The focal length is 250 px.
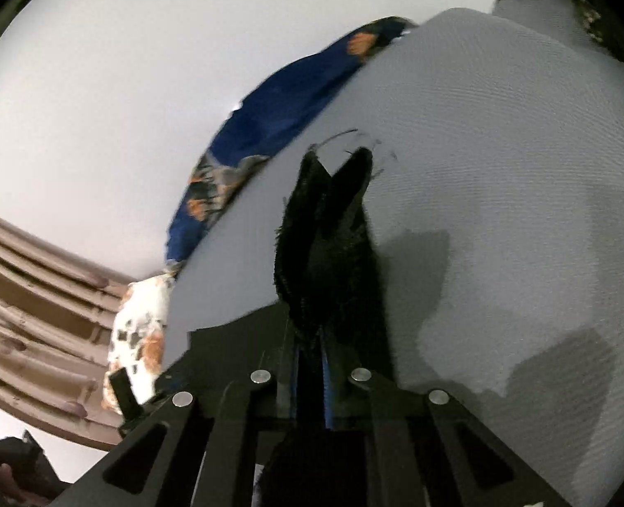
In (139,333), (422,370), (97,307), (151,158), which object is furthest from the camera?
(97,307)

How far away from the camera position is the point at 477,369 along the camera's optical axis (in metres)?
0.115

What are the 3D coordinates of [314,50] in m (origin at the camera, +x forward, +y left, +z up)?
(0.380, -0.007, 0.398)

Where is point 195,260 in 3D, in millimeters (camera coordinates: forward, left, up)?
(725, 360, -21)

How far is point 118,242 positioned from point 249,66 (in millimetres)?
917

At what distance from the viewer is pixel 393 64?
11.23 inches

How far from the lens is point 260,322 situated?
0.306m

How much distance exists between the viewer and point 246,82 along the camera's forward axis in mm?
439

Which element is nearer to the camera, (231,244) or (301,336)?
(301,336)

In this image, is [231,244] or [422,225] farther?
[231,244]

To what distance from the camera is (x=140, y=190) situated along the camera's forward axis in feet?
2.185

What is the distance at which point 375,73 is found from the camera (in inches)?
12.35

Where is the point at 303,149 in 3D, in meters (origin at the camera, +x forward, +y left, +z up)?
(0.397, 0.014, 0.173)

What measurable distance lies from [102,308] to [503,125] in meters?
1.498

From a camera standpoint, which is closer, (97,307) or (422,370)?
(422,370)

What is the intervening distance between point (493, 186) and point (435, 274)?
79 mm

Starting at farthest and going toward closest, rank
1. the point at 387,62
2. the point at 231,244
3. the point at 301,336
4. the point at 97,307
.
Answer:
the point at 97,307 → the point at 231,244 → the point at 387,62 → the point at 301,336

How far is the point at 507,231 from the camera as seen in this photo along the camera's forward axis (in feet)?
0.421

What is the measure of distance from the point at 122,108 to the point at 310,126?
49.7 cm

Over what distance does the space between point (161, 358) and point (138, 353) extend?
0.376ft

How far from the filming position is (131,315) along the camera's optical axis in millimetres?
845

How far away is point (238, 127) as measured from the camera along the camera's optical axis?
1.497 ft

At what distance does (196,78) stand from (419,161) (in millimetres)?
506
